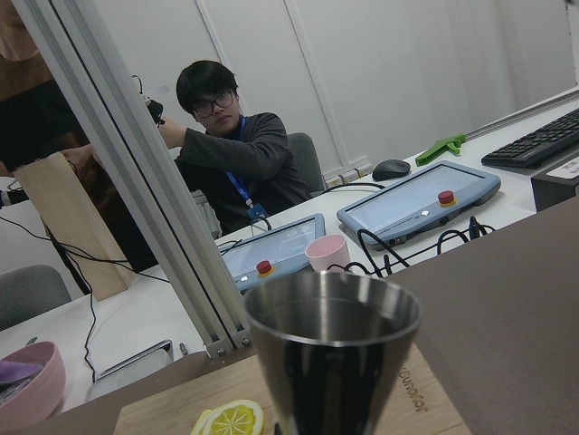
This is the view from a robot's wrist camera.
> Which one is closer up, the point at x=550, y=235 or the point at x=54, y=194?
The point at x=550, y=235
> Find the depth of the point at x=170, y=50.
About 213.3 centimeters
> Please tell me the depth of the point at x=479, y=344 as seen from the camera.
About 38.9 centimeters
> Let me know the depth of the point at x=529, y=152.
About 87.5 centimeters
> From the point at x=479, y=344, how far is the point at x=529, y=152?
About 63.7 centimeters
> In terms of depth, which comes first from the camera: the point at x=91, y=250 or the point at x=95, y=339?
The point at x=95, y=339
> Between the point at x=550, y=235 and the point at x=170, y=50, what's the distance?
About 207.1 centimeters
